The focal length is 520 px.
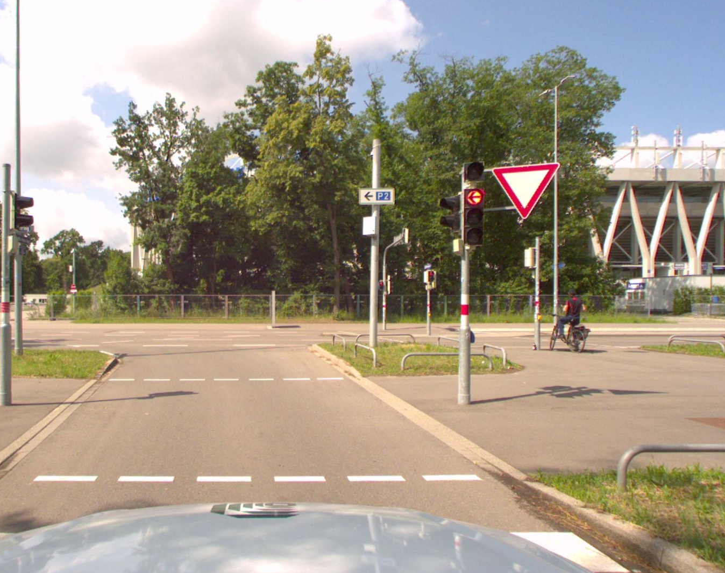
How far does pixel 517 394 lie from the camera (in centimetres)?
893

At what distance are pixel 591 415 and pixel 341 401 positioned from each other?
129 inches

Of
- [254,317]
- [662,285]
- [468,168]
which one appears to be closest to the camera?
[468,168]

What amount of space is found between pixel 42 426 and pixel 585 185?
46717mm

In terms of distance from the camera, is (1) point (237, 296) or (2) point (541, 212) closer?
(1) point (237, 296)

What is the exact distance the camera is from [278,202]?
37.4 m

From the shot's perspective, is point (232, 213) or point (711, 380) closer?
point (711, 380)

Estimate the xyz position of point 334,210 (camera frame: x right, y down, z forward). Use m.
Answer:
(-2.41, -5.65, 39.70)

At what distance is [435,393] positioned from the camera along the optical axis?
29.3 feet

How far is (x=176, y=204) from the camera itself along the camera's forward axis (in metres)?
41.1

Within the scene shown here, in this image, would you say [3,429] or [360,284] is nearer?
[3,429]

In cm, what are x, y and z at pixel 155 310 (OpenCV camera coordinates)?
(-1669, 186, 3926)

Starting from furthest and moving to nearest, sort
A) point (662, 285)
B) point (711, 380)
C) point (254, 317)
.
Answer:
point (662, 285) → point (254, 317) → point (711, 380)

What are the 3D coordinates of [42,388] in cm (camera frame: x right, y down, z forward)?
(-556, 175, 805)

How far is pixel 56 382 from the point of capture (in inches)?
341

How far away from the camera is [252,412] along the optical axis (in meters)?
7.20

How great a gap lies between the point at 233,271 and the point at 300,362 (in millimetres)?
38474

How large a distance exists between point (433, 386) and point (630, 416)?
2937 millimetres

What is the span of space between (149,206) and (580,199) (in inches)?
1479

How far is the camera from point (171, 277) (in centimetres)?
4125

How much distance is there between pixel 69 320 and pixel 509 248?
3771 centimetres

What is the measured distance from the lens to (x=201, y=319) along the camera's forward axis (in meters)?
39.2

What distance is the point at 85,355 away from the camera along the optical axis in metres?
11.9
